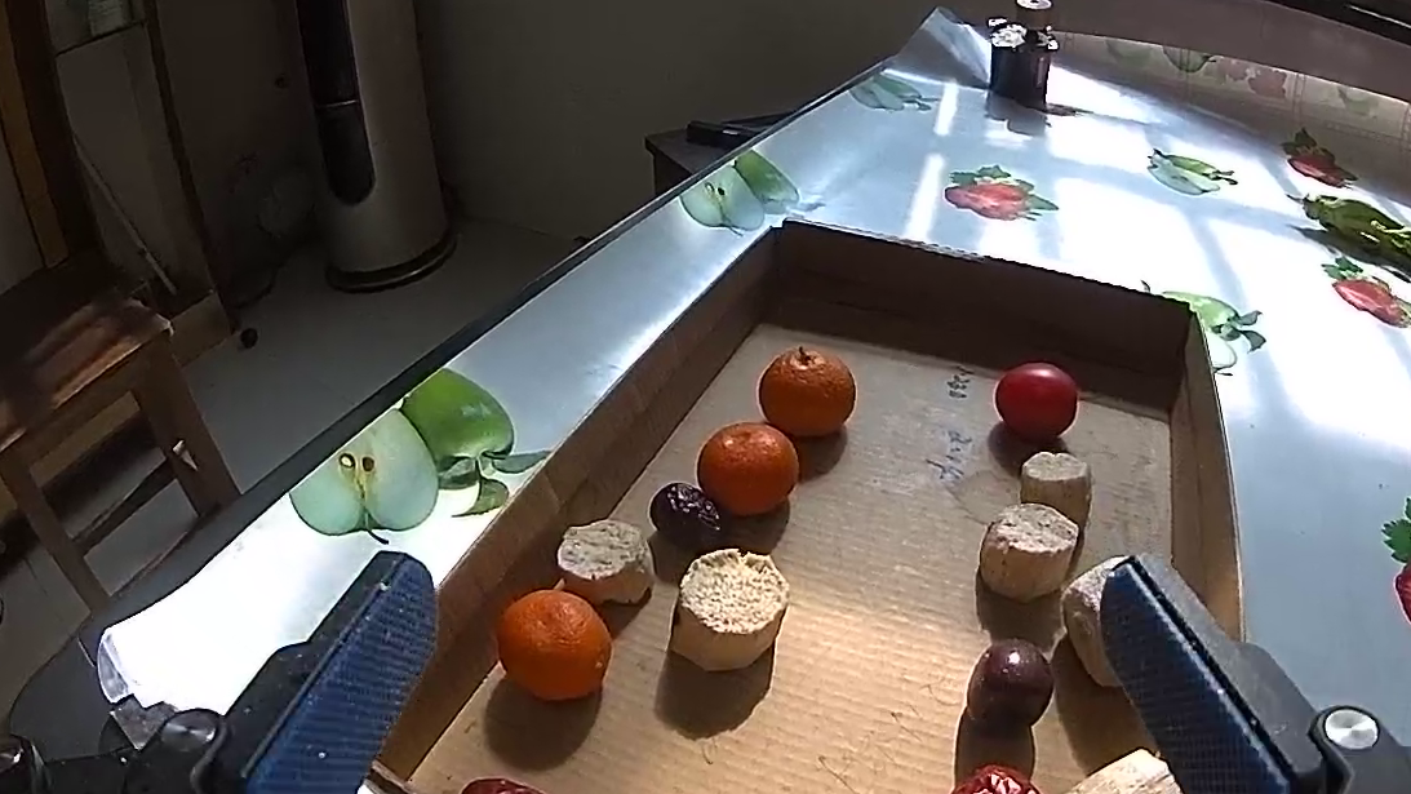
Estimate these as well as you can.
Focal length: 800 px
If the beige chunk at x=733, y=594 were turned to face away from the red tomato at x=1034, y=395, which way would it face in the image, right or left?
left
The red tomato at x=1034, y=395 should sit in the middle of the final image. Adding canvas is not allowed, only trimming: which side, right or left?
left
